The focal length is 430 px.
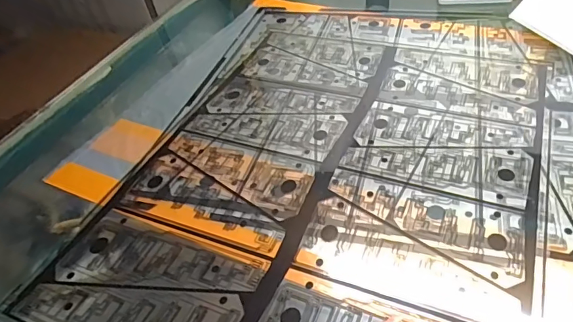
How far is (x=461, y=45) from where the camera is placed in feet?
1.545

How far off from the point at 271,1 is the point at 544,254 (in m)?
0.494

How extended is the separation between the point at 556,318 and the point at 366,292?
117mm

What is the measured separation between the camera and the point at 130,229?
0.366 meters

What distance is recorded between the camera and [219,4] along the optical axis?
73.7 centimetres

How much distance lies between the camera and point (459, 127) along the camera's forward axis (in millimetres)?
379

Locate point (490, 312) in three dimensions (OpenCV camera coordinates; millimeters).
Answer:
(128, 94, 263)

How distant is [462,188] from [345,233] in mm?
102

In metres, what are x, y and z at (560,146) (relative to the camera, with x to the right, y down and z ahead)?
(0.235, -0.011, 0.341)

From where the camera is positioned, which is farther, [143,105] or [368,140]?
[143,105]

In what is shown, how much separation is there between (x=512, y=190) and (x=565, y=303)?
0.302ft

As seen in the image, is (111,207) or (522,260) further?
(111,207)

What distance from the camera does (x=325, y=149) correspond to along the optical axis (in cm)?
39.0

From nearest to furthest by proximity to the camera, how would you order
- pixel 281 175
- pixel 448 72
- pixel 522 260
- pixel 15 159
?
pixel 522 260
pixel 281 175
pixel 448 72
pixel 15 159

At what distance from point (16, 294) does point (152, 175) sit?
12.5cm

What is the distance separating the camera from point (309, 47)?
0.519 meters

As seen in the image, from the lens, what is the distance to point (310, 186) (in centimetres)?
36.3

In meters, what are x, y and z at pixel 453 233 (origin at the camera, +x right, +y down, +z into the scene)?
(0.122, 0.053, 0.306)

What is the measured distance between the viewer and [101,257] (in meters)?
0.356

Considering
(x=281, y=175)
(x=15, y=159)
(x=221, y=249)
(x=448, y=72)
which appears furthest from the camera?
(x=15, y=159)

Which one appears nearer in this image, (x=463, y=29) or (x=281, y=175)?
(x=281, y=175)

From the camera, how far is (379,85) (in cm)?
44.4

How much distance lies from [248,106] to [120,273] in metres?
0.196
